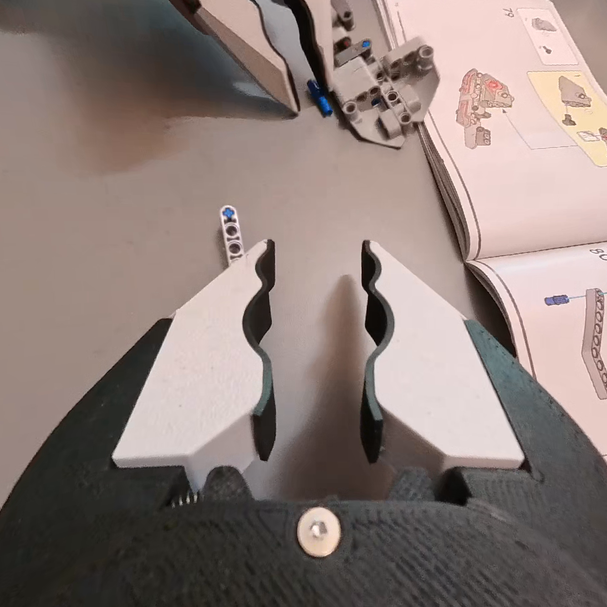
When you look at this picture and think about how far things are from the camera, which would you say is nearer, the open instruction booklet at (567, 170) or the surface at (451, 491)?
the surface at (451, 491)
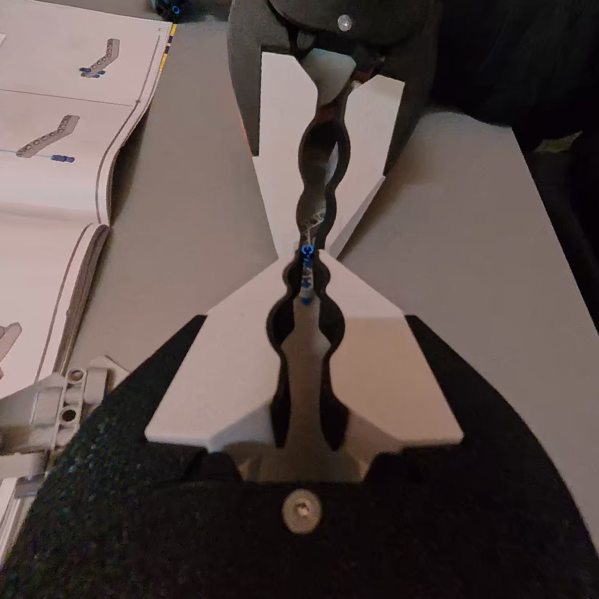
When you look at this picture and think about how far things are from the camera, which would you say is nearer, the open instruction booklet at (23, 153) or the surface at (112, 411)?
the surface at (112, 411)
